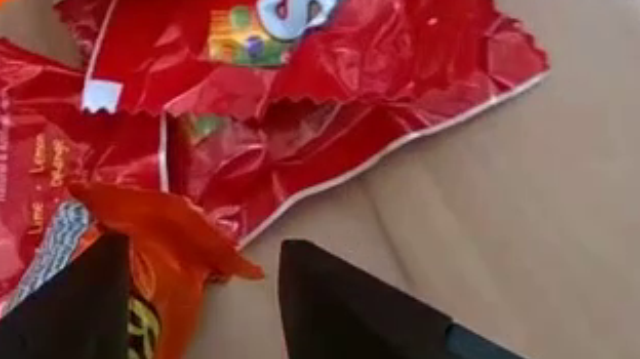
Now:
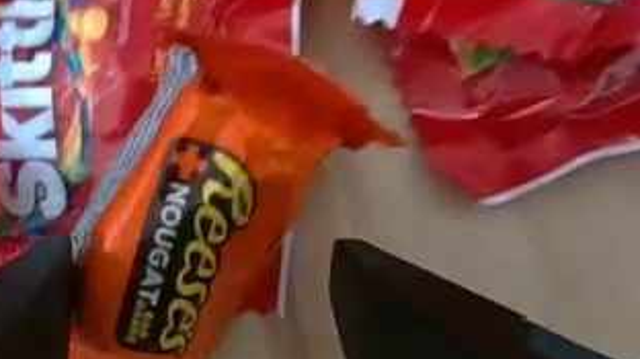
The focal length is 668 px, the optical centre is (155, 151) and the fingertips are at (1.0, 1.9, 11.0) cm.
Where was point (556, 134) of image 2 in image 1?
[272, 182]
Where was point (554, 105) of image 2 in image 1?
[269, 156]
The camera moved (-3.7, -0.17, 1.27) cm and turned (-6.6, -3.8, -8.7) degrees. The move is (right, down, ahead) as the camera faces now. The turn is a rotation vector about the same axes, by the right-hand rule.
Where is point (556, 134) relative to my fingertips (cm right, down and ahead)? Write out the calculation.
In image 1: (272, 182)
Lens distortion: small
Without the rotation = (272, 182) rotated by (6.6, 3.8, 8.7) degrees = (318, 126)
Shift in x = 318 - 556 = -238 px
Pixels from centre = 318 - 155 = 163 px
Depth = (focal length * move right - pixels from centre * move ahead) / shift = (668 * (-3.7) - 163 * 1.27) / (-238) = (-2471.6 - 207.01) / (-238) = -2678.61 / (-238) = 11.3 cm
Right of the camera = (x - centre x) * depth / focal length = (556 - 155) * 11.3 / 668 = 6.8 cm
Down from the camera = (y - centre y) * depth / focal length = (134 - 151) * 11.3 / 668 = -0.3 cm
Offset = (right, down, depth) - fingertips = (6.8, -0.3, 11.3) - (1.0, 1.9, 11.0) = (5.8, -2.2, 0.3) cm
Would closing now pinch that exact spot? no
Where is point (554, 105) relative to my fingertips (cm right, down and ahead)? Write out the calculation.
In image 1: (269, 156)
Lens distortion: small
Without the rotation = (269, 156) rotated by (6.6, 3.8, 8.7) degrees = (319, 100)
Shift in x = 319 - 554 = -235 px
Pixels from centre = 319 - 155 = 164 px
Depth = (focal length * move right - pixels from centre * move ahead) / shift = (668 * (-3.7) - 164 * 1.27) / (-235) = (-2471.6 - 208.28) / (-235) = -2679.88 / (-235) = 11.4 cm
Right of the camera = (x - centre x) * depth / focal length = (554 - 155) * 11.4 / 668 = 6.8 cm
Down from the camera = (y - centre y) * depth / focal length = (105 - 151) * 11.4 / 668 = -0.8 cm
Offset = (right, down, depth) - fingertips = (6.8, -0.8, 11.4) - (1.0, 1.9, 11.0) = (5.8, -2.7, 0.4) cm
Would closing now pinch that exact spot? no
